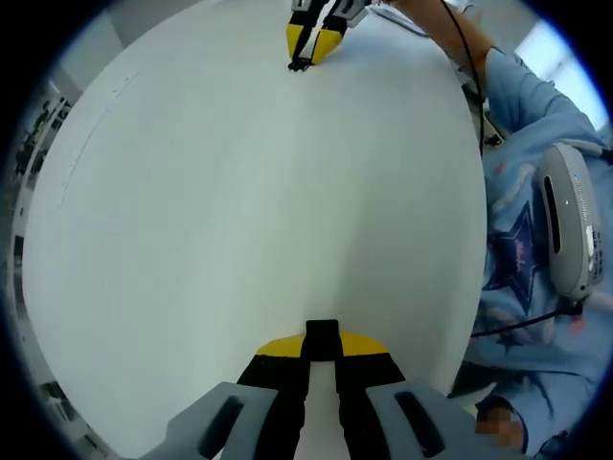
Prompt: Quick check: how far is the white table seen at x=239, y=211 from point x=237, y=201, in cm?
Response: It comes to 0.7 cm.

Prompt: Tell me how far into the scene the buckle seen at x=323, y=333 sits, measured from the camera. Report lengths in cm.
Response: It's roughly 10.5 cm from the lens.

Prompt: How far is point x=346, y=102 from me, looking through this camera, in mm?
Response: Roughly 150 mm from the viewpoint.

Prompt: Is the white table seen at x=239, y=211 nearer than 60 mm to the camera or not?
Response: No.

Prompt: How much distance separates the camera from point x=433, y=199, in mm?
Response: I'd say 137 mm.

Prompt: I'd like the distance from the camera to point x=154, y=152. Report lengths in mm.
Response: Roughly 128 mm.

